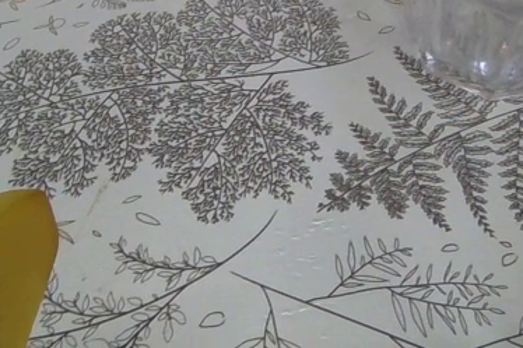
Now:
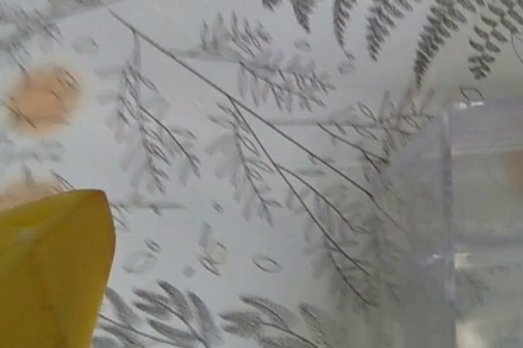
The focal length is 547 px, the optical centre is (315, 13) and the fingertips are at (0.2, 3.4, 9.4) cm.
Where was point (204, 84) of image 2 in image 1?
[356, 327]
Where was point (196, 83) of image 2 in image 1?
[346, 328]
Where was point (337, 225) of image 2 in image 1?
out of view
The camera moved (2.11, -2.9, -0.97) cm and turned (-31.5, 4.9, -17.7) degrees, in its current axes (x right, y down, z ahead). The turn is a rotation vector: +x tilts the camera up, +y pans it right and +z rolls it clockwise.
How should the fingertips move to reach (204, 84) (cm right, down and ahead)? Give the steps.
In image 1: (356, 327)
Lens distortion: small
With the camera's turn undone = (356, 327) rotated by (31.5, -4.9, 17.7) degrees = (265, -7)
Shift in y = -7 - 84 = -91 px
Pixels from centre = -7 - 13 = -20 px
Depth = (focal length * move down - pixels from centre * move ahead) / shift = (547 * (-2.9) - (-20) * (-0.97)) / (-91) = (-1586.3 - 19.4) / (-91) = -1605.7 / (-91) = 17.6 cm
Right of the camera = (x - centre x) * depth / focal length = (204 - 315) * 17.6 / 547 = -3.6 cm
Down from the camera = (y - centre y) * depth / focal length = (84 - 13) * 17.6 / 547 = 2.3 cm
From the fingertips = (right, down, depth) - fingertips = (-3.6, 2.3, 17.6) - (0.2, 3.4, 9.4) = (-3.8, -1.1, 8.2) cm
If I closed now, would that point be between the fingertips? no
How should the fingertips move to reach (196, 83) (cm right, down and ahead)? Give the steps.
In image 1: (346, 328)
Lens distortion: small
With the camera's turn undone = (346, 328) rotated by (31.5, -4.9, 17.7) degrees = (256, -9)
Shift in y = -9 - 83 = -92 px
Pixels from centre = -9 - 13 = -22 px
Depth = (focal length * move down - pixels from centre * move ahead) / shift = (547 * (-2.9) - (-22) * (-0.97)) / (-92) = (-1586.3 - 21.34) / (-92) = -1607.64 / (-92) = 17.5 cm
Right of the camera = (x - centre x) * depth / focal length = (196 - 315) * 17.5 / 547 = -3.8 cm
Down from the camera = (y - centre y) * depth / focal length = (83 - 13) * 17.5 / 547 = 2.2 cm
From the fingertips = (right, down, depth) - fingertips = (-3.8, 2.2, 17.5) - (0.2, 3.4, 9.4) = (-4.0, -1.2, 8.1) cm
If I closed now, would that point be between the fingertips? no
